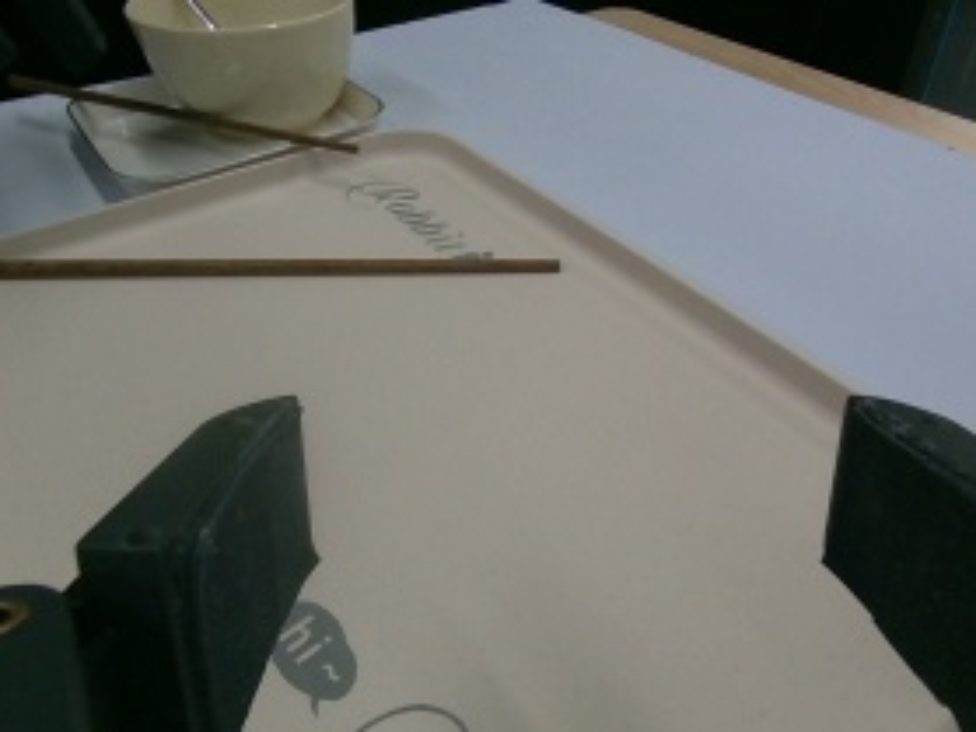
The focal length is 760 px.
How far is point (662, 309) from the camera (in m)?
0.300
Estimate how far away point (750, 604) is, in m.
0.201
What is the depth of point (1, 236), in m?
0.367
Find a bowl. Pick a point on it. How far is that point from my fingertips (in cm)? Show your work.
Where the fingertips would meet: pixel (587, 464), depth ≈ 11.2 cm
Bowl: pixel (257, 71), depth ≈ 39.1 cm
Forward = object depth - fingertip depth = 39.1 - 11.2 = 27.9 cm
Right of the fingertips ≈ -14.8 cm
Down from the fingertips ≈ -18.6 cm
Total distance = √(forward² + right² + down²) = √(27.9² + (-14.8)² + (-18.6)²) = 36.7 cm
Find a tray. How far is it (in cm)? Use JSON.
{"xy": [613, 667], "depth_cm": 18.8}
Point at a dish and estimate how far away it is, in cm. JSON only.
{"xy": [155, 148], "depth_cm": 42.9}
